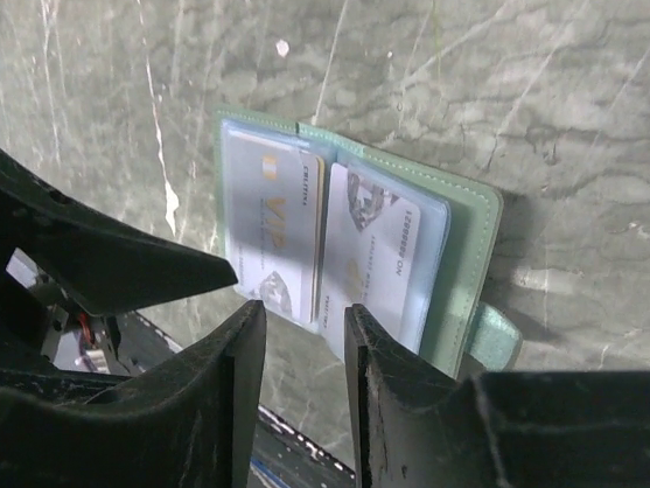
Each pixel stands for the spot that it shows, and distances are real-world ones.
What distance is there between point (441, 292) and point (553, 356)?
0.149 ft

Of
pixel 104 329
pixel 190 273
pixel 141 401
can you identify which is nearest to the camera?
pixel 141 401

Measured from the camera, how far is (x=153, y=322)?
0.399 metres

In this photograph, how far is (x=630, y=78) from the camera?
0.120 m

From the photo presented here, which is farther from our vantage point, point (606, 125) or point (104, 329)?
point (104, 329)

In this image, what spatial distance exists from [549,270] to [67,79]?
1.223 feet

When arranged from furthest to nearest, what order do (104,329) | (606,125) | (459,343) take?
(104,329), (459,343), (606,125)

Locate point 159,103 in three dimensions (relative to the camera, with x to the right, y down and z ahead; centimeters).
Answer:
(-10.1, -8.6, 27.9)

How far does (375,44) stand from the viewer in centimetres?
16.8

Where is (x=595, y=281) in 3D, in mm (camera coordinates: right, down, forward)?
(84, 12, 141)

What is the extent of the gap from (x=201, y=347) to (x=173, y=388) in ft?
0.082

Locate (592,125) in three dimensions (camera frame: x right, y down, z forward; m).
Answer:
(0.075, -0.033, 0.129)

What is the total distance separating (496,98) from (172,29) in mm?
184

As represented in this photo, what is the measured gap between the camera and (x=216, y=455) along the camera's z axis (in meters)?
0.091

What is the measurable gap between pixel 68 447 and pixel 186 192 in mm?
258

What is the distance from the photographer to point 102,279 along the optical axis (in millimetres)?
203

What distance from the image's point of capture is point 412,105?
0.165 meters

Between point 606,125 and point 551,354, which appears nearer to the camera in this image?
point 606,125

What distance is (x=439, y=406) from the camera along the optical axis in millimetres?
41

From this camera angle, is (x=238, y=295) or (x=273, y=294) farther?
(x=238, y=295)

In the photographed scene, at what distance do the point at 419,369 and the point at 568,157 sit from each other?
0.288ft

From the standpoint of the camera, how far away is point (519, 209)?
0.151m

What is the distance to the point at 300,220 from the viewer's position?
0.689 ft
